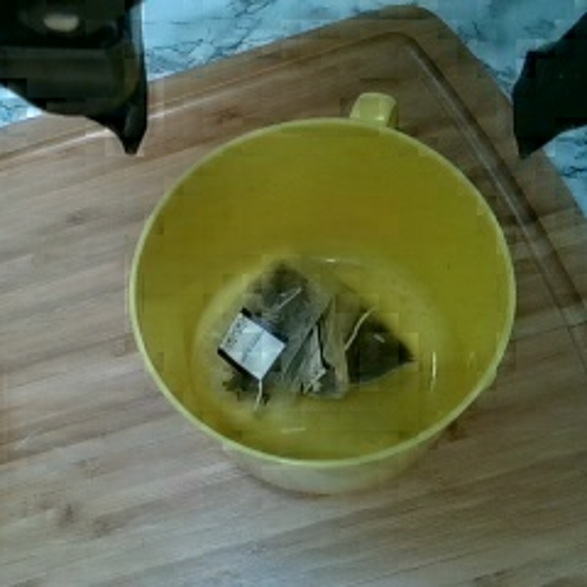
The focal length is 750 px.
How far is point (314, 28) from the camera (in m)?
0.373
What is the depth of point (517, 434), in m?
0.267
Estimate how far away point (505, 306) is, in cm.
20.4
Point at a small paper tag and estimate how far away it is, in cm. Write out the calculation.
Position in the image: (250, 348)
Edges: (229, 331), (273, 362)
Apparent size = sqrt((273 - 229)^2 + (362 - 331)^2) = 54 px
True size: about 1.9 cm
Depth = focal length * true size / apparent size = 750 * 1.9 / 54 = 26.4 cm
